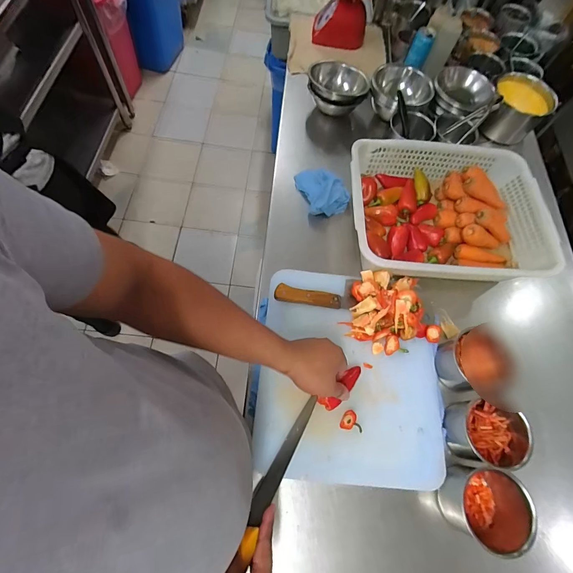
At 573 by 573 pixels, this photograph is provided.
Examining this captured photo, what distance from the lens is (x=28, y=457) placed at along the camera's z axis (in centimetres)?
17.7

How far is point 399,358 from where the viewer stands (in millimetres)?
635

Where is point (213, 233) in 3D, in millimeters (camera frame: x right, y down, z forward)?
(-388, -280, 1693)

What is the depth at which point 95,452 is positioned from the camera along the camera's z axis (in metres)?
0.217

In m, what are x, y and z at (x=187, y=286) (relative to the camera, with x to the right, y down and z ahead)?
(-0.124, 0.000, 0.403)

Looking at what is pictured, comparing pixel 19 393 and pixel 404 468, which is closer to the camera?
pixel 19 393

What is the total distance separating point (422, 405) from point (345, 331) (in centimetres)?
19.8

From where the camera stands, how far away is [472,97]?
2.997 ft

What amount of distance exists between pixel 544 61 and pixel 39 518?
112.51 inches

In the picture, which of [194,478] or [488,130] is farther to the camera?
[488,130]

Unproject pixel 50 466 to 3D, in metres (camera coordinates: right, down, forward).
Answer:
(-0.139, 0.106, 0.188)

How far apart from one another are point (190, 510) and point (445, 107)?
110.9 centimetres

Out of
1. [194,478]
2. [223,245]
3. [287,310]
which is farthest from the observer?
[223,245]

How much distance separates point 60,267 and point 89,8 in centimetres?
148.9

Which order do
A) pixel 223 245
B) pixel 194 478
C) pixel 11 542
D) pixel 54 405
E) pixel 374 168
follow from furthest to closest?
1. pixel 223 245
2. pixel 374 168
3. pixel 194 478
4. pixel 54 405
5. pixel 11 542

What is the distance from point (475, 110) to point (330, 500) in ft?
3.281

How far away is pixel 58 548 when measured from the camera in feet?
0.598

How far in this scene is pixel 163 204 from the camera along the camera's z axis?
5.522 ft

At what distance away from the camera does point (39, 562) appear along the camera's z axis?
0.568 ft

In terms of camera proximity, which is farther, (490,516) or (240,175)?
(240,175)

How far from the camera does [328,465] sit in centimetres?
55.0

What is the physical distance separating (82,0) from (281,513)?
68.61 inches

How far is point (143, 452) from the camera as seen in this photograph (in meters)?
0.256
